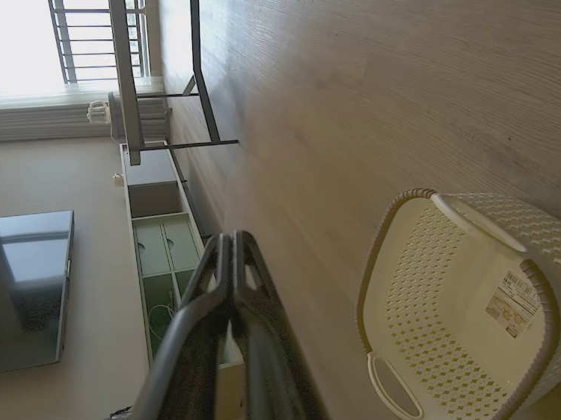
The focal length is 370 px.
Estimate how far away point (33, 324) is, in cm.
168.0
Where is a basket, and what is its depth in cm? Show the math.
Location: (490, 293)
Edges: (387, 406), (541, 211)
Span in the image = sqrt((541 - 387)^2 + (406 - 211)^2) = 248 px
Real span ≈ 32.2 cm
Distance from the camera = focal length * real span / span in the image = 370 * 32.2 / 248 = 48.0 cm
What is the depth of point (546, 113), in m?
0.428
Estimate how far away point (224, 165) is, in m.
1.888
